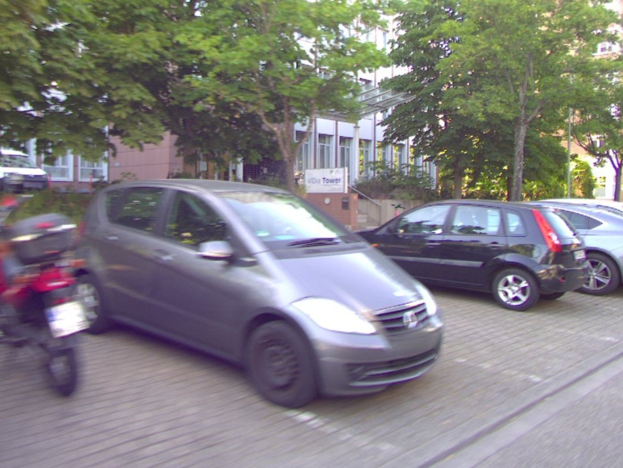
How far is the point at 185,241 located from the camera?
16.0ft

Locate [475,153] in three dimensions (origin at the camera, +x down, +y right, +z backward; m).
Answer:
(-3.89, 7.97, -30.43)

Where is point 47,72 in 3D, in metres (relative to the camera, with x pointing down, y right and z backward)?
(-3.10, -5.26, -10.74)

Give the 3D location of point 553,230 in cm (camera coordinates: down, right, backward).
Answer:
(-6, 314, -834)

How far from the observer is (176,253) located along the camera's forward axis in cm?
484

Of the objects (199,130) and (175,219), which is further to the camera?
(199,130)

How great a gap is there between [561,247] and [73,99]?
10211 millimetres

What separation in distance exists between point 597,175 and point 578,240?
52.7m

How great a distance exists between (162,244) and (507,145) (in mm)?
24310

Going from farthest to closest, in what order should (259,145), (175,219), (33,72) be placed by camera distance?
(259,145) > (33,72) > (175,219)

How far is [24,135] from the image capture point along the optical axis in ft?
37.3

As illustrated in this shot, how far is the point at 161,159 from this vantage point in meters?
24.7

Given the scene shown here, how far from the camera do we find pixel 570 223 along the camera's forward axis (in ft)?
28.8

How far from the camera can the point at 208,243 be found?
4.42m

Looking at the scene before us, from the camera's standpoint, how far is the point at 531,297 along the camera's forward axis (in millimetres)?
8430

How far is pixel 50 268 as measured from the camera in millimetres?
3726

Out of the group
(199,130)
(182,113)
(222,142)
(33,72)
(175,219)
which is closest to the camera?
(175,219)

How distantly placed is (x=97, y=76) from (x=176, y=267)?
8.22 m

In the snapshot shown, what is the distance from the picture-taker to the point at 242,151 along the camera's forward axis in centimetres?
1816

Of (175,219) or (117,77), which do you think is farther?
(117,77)

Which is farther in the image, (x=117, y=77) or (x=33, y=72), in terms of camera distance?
(x=117, y=77)

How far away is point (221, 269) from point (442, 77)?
22761 millimetres

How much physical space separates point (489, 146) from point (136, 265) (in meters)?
23.7
